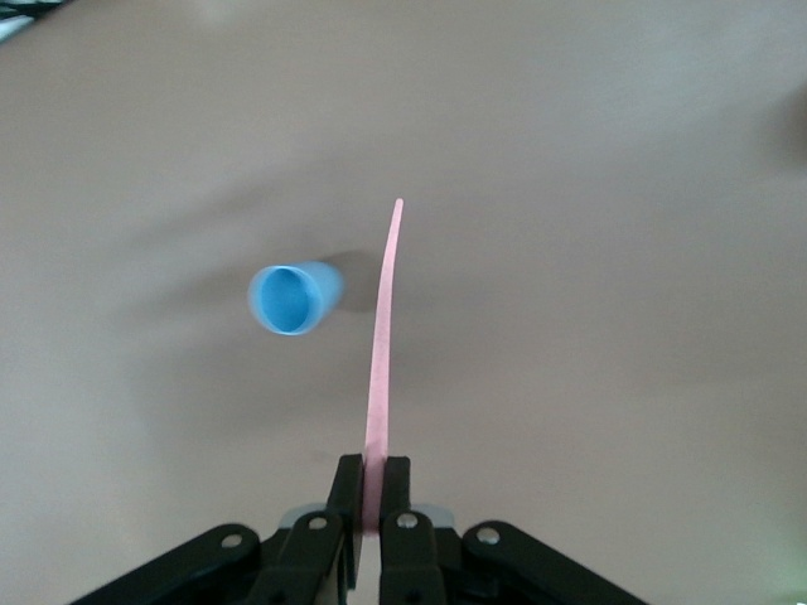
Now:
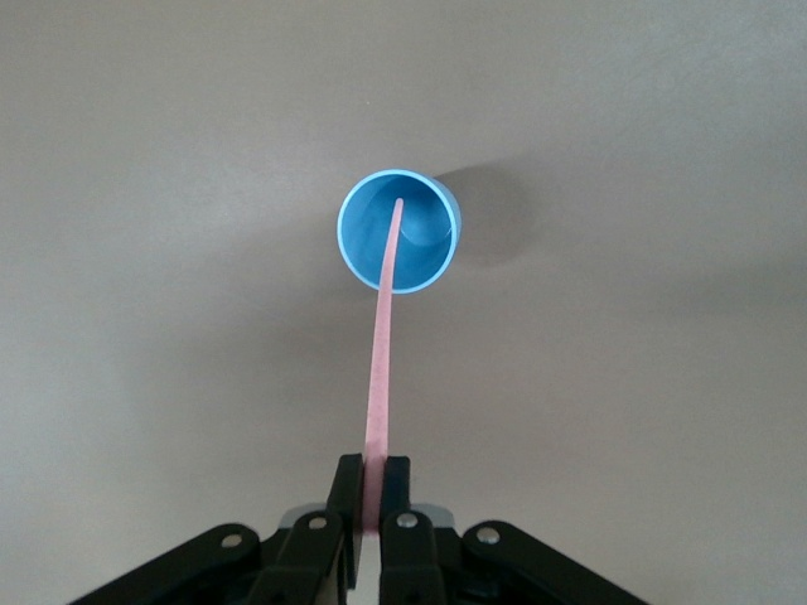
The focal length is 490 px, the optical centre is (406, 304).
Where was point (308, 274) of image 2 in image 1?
[251, 317]
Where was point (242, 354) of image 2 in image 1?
[213, 371]
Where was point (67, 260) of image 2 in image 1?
[97, 312]
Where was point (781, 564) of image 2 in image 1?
[566, 497]
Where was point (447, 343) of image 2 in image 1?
[340, 359]
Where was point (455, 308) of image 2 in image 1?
[343, 336]
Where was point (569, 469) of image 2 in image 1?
[427, 440]
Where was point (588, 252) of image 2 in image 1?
[418, 298]
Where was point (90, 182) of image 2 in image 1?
[111, 261]
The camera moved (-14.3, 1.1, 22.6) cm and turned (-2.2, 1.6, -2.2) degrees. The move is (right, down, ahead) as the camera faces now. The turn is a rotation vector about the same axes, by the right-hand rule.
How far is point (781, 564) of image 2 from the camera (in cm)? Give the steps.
Same point in image 1: (566, 497)
Lens distortion: small
Corrected for the turn = (566, 497) rotated by (2.2, -1.6, 2.2) degrees = (542, 480)
Shift in x = 542 − 781 = -239 px
Pixels from centre = 542 − 406 = 136 px
Depth = (focal length × move right − pixels from centre × move ahead) / shift = (490 × (-14.3) − 136 × 22.6) / (-239) = (-7007 − 3073.6) / (-239) = -10080.6 / (-239) = 42.2 cm
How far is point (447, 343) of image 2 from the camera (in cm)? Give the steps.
Same point in image 1: (340, 359)
Lens distortion: small
Corrected for the turn = (340, 359) rotated by (2.2, -1.6, 2.2) degrees = (325, 337)
Shift in x = 325 − 447 = -122 px
Pixels from centre = 325 − 406 = -81 px
Depth = (focal length × move right − pixels from centre × move ahead) / shift = (490 × (-14.3) − (-81) × 22.6) / (-122) = (-7007 − (-1830.6)) / (-122) = -5176.4 / (-122) = 42.4 cm
